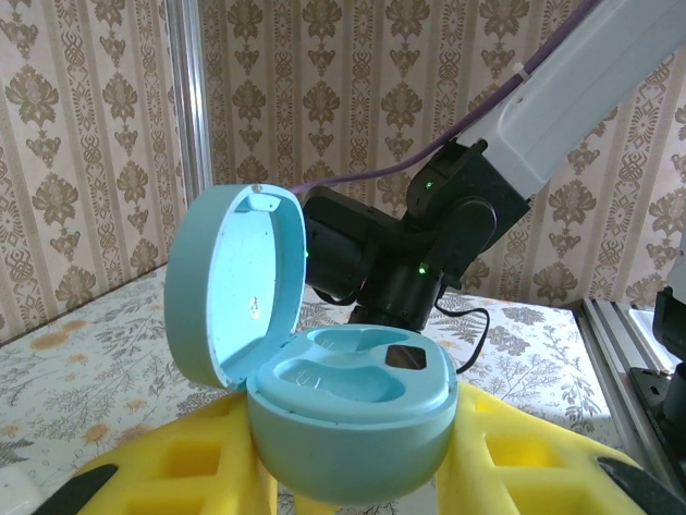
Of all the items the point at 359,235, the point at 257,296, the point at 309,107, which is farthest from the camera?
the point at 309,107

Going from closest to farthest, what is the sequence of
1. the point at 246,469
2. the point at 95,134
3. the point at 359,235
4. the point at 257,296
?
the point at 246,469 < the point at 257,296 < the point at 359,235 < the point at 95,134

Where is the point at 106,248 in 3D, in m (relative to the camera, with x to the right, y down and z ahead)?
(-0.382, -0.014, 0.684)

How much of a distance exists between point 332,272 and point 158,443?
0.765ft

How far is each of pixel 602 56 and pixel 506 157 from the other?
84mm

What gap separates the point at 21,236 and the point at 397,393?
647 mm

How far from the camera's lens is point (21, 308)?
0.564 meters

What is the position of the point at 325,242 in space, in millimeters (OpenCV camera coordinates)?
(-12, -11, 297)

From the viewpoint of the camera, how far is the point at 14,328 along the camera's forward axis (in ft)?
1.830

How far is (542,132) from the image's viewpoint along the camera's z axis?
0.278 m

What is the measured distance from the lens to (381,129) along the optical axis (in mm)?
716

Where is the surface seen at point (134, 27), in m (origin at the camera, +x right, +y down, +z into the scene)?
(-0.335, -0.369, 0.679)

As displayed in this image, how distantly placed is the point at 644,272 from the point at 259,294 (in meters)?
0.738

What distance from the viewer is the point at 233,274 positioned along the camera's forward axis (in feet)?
0.310

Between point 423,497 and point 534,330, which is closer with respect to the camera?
point 423,497

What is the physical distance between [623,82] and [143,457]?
0.327m

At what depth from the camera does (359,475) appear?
6.4 cm

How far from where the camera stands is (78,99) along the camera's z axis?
60.7 centimetres

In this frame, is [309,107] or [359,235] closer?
[359,235]

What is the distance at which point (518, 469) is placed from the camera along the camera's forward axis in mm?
59

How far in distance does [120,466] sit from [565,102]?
306mm

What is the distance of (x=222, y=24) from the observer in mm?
748

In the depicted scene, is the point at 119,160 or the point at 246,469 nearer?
the point at 246,469
